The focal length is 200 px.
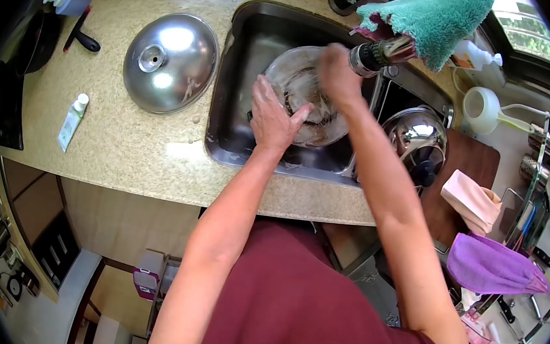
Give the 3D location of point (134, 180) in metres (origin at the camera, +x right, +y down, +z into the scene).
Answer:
(-0.357, 0.016, 0.423)

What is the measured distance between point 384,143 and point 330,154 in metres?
0.319

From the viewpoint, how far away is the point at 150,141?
1.281ft

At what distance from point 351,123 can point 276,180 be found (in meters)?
0.223

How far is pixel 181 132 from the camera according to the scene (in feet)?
1.302

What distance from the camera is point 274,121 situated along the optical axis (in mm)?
377

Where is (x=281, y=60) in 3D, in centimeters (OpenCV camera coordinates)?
(1.1, -22.8, 37.0)

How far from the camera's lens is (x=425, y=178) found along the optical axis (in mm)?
396

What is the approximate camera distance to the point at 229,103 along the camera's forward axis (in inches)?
21.31

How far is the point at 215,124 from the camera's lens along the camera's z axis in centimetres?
43.9

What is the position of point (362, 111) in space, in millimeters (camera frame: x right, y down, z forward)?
(145, -102, 305)

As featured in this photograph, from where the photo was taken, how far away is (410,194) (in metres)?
0.254

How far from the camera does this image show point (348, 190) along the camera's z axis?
0.507m

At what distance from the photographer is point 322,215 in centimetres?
52.8
